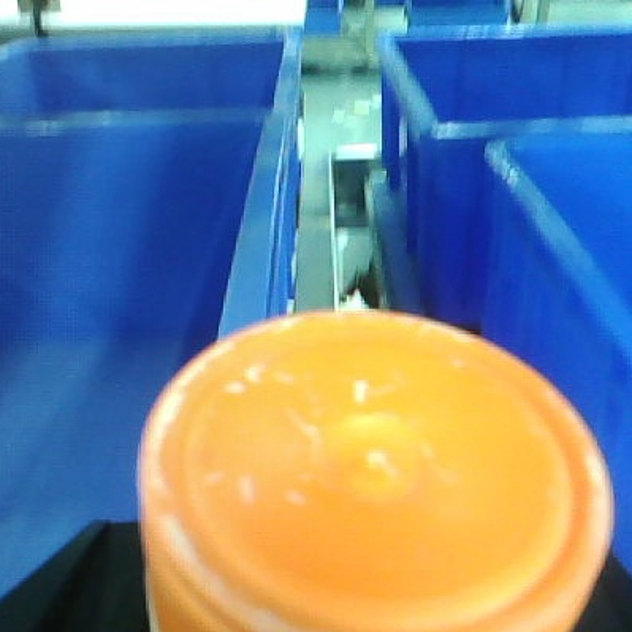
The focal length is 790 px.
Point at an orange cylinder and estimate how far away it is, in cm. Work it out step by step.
Location: (374, 507)
Opposite edges: (141, 535), (610, 535)
Size in pixels = 610 - 141 = 469 px
Real size ≈ 4.7 cm
Distance from the camera = focal length * real size / size in pixels = 790 * 4.7 / 469 = 7.9 cm
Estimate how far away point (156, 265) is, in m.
0.568
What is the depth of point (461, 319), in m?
0.612
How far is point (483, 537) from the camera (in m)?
0.077
